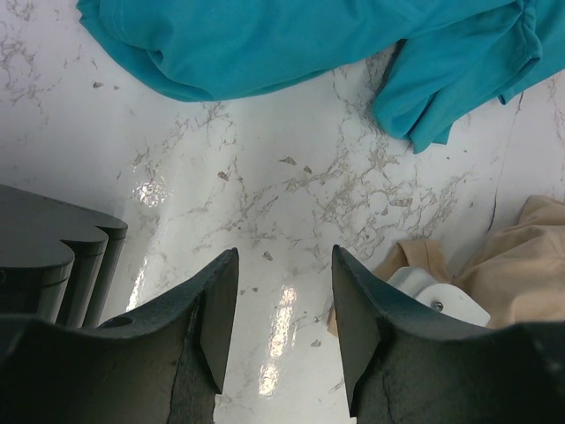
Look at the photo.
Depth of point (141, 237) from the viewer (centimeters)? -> Around 30.0 centimeters.
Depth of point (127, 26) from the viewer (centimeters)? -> Around 24.8 centimeters.
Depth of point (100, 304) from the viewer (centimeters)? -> Around 25.8 centimeters.
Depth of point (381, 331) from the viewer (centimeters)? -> Around 7.3 centimeters.
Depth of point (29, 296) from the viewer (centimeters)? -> Around 13.1 centimeters.
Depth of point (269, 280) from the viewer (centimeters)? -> Around 33.0 centimeters.
